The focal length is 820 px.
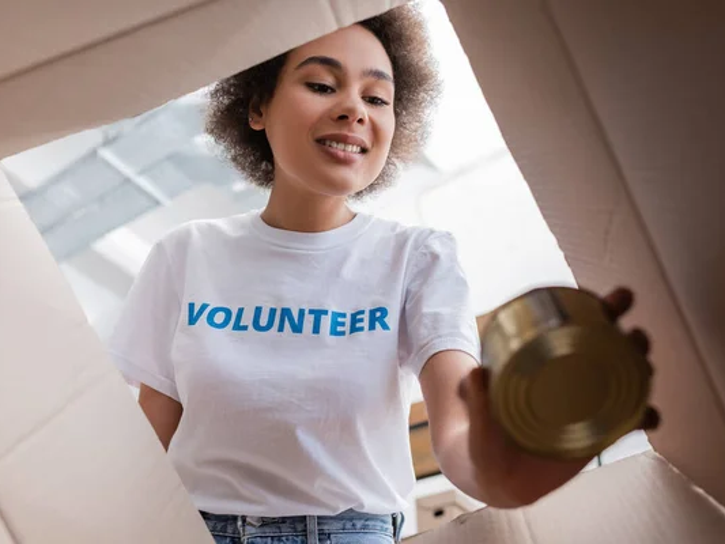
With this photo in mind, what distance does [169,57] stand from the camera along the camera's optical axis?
0.56m

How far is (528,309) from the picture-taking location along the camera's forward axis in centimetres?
45

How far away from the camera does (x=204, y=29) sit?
55cm

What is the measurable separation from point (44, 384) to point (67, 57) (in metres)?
0.24

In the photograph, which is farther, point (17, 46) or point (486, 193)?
point (486, 193)

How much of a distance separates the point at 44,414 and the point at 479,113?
5.64ft

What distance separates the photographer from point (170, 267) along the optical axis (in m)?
0.95

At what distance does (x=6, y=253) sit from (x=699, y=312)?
504mm

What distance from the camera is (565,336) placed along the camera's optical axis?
0.44 m

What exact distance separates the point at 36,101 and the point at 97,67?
6 cm

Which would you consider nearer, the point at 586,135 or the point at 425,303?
the point at 586,135

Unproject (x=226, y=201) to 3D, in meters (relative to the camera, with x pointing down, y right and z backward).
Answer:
(-0.17, -0.33, -1.99)

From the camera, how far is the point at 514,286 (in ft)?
7.20

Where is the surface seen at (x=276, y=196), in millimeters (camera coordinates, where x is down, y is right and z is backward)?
(-88, -100, -963)

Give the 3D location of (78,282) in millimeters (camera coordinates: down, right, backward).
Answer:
(23, -653, -1899)

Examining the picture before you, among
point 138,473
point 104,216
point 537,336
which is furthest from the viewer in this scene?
point 104,216

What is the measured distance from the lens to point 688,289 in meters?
0.51

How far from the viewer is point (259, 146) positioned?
1.13 metres

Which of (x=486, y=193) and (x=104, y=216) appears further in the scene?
(x=486, y=193)

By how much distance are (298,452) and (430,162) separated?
1.50 m

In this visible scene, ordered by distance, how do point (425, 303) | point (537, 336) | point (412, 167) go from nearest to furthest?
point (537, 336)
point (425, 303)
point (412, 167)

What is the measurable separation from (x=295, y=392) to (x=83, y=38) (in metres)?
0.41

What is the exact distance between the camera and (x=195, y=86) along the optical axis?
1.98ft
